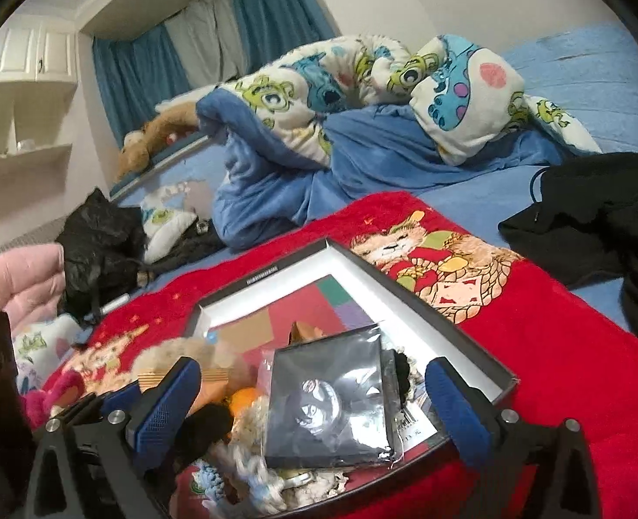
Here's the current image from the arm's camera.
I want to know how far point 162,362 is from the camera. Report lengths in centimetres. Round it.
Roughly 15 centimetres from the viewpoint.

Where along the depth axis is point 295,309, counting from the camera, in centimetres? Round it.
Point 295,309 sits about 29 centimetres away.

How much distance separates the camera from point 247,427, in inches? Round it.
Maybe 4 inches.

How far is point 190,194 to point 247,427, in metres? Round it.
They're about 1.29 metres apart.

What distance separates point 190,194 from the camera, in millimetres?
It's roughly 1184 millimetres from the lens.

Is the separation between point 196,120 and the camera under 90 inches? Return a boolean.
True

